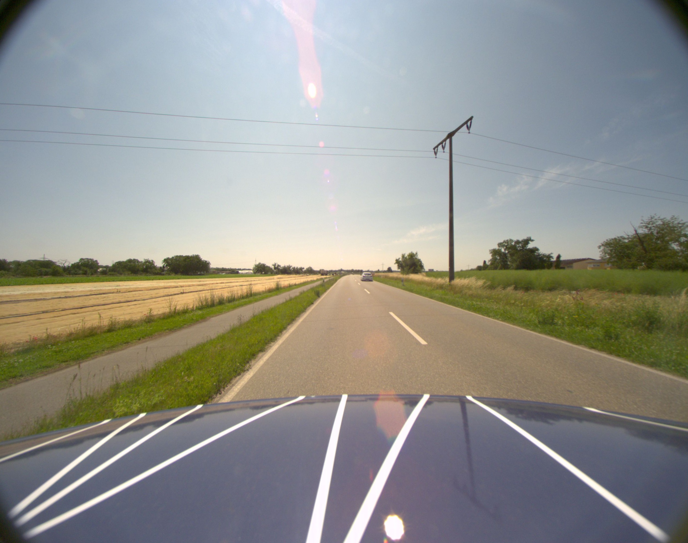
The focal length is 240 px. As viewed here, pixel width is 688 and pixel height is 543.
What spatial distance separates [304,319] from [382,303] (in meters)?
4.90

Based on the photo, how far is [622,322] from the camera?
5792mm

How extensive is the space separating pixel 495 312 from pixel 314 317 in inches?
267

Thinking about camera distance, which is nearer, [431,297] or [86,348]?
[86,348]

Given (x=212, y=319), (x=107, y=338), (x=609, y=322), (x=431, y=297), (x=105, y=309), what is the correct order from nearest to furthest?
(x=609, y=322), (x=107, y=338), (x=212, y=319), (x=431, y=297), (x=105, y=309)

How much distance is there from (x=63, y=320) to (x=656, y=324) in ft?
72.7

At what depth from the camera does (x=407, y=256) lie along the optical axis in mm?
54068

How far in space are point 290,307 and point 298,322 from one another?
2.68 m

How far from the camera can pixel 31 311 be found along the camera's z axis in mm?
14901

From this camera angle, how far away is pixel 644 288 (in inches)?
605

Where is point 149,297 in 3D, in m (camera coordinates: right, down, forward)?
(-18.50, 2.21, 22.75)

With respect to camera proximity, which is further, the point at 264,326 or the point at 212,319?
the point at 212,319

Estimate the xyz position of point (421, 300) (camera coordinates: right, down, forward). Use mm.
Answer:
(4390, 1514, 14020)

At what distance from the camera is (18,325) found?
11495 millimetres

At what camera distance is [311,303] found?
470 inches

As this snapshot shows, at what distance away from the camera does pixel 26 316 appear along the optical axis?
45.8 feet

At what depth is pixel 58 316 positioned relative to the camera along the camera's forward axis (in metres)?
13.4

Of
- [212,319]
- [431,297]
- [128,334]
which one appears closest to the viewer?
[128,334]

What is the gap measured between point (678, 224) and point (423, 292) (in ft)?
148

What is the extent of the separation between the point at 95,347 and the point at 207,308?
22.9ft

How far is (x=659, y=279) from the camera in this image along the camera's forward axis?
16.7 m

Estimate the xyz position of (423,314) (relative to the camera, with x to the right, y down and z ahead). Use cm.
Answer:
(302, 156, 932)

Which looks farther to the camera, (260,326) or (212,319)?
(212,319)
